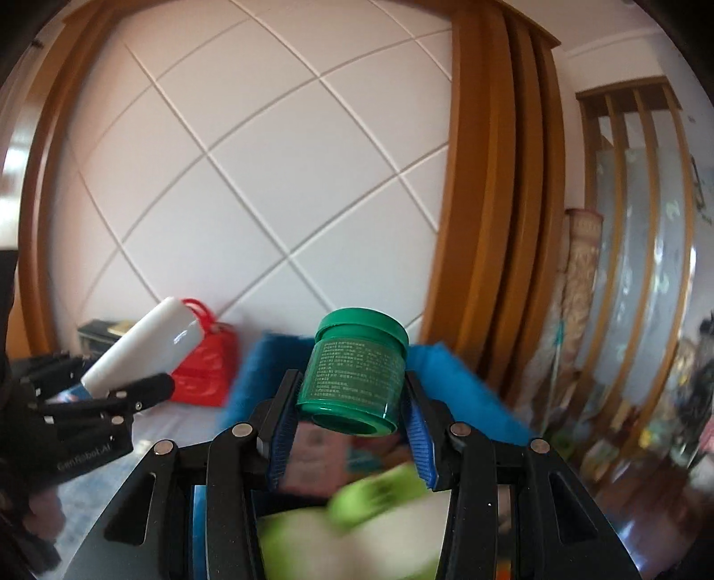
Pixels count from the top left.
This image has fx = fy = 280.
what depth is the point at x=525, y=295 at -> 30.8 in.
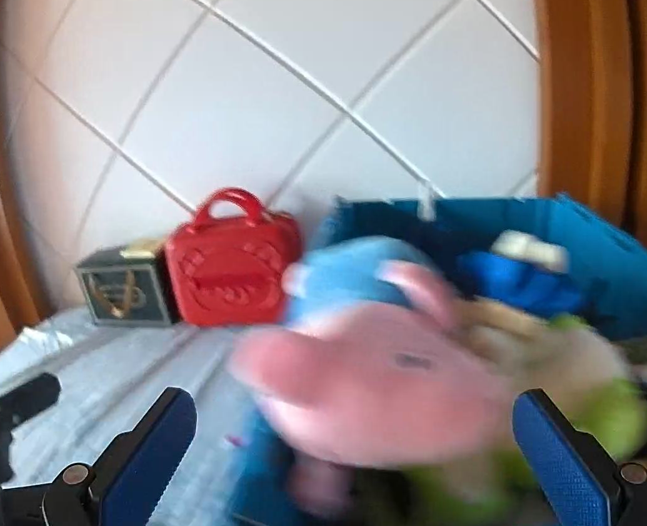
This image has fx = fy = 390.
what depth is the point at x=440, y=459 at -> 5.7 in.
